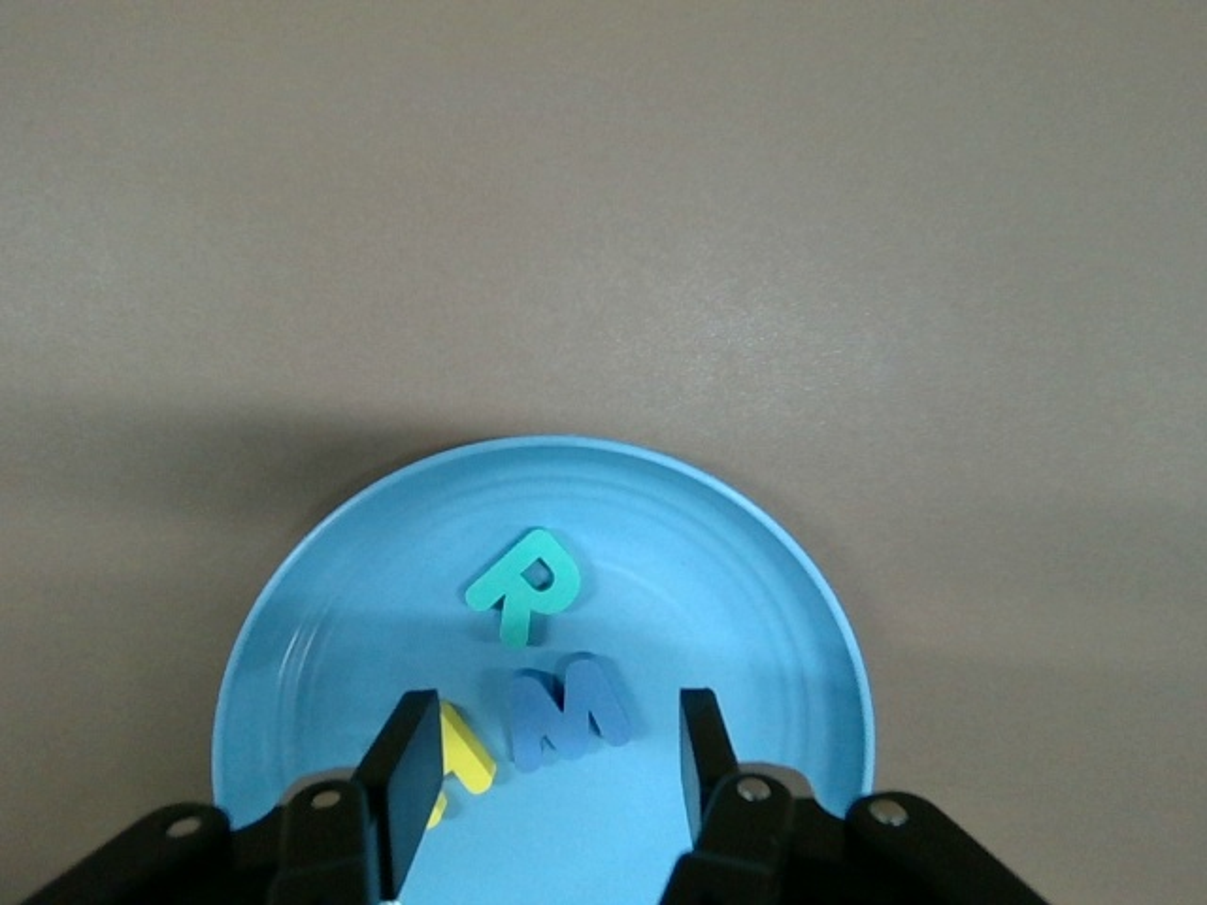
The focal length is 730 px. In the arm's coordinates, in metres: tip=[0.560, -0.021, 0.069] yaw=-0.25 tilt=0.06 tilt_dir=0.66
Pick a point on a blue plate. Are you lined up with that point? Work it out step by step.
Blue plate: pixel (702, 594)
Where the gripper would land: (562, 628)
Offset right in the image ≈ 0.045 m
Offset up in the image ≈ 0.009 m
Image right, in the arm's axes = (cos(yaw), sin(yaw)) = (cos(-0.25), sin(-0.25)) = (0.969, -0.247)
Image up, in the arm's axes = (-sin(yaw), cos(yaw)) = (0.247, 0.969)
Move = offset right × image right + offset up × image up = 0.045 × (0.969, -0.247) + 0.009 × (0.247, 0.969) = (0.046, -0.002) m
Goal = tip + move = (0.560, -0.021) + (0.046, -0.002) = (0.606, -0.023) m
Length of the move = √(0.046² + (-0.002)²) = 0.046 m
Lined up (within 0.02 m)? 0.046 ≥ 0.02, so no
